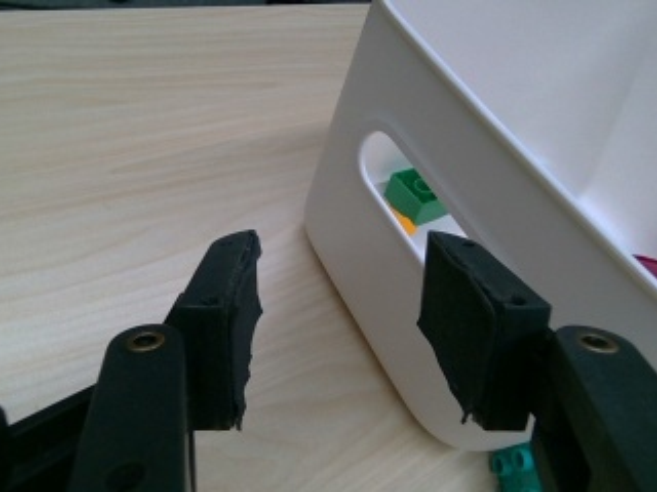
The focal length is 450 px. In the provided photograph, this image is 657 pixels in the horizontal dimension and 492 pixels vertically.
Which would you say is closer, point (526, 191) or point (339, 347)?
point (526, 191)

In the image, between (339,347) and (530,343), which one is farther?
(339,347)

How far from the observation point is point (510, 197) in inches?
5.14

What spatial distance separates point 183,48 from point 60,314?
23.8 centimetres

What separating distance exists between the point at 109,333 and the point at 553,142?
1.125 feet

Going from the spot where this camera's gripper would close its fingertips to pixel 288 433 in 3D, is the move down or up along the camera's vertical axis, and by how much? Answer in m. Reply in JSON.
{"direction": "down", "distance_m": 0.080}

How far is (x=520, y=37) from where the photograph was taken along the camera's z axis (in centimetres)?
26.4

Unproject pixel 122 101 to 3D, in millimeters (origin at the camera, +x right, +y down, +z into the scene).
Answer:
(-142, -100, 298)

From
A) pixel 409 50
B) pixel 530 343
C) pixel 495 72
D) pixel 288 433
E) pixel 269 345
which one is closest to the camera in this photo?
pixel 530 343

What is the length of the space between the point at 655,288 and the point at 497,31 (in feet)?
0.633

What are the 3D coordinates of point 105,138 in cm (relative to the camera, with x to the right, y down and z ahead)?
(-14.2, -6.9, 27.6)

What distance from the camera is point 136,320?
0.710ft

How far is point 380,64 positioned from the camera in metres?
0.164

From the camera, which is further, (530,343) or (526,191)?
(526,191)

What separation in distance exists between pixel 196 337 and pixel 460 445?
0.177 m

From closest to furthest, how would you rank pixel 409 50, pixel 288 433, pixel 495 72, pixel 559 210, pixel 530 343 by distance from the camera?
pixel 530 343, pixel 559 210, pixel 409 50, pixel 288 433, pixel 495 72

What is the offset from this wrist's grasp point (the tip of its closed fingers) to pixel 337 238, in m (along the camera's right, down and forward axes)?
(0.001, -0.011, 0.113)

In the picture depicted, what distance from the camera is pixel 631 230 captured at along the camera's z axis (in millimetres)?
341

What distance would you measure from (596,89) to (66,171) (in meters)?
0.359

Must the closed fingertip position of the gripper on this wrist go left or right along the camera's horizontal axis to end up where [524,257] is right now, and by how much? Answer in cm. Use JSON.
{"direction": "right", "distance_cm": 5.4}

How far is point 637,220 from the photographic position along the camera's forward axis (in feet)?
1.105

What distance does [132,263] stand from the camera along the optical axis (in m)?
0.233

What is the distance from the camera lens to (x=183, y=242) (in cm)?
24.9

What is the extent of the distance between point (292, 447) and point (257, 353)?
0.048m

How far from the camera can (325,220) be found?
0.234 meters

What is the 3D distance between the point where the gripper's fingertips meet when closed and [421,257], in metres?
0.069

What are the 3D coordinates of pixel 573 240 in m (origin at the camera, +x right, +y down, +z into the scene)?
(0.063, -0.001, 0.118)
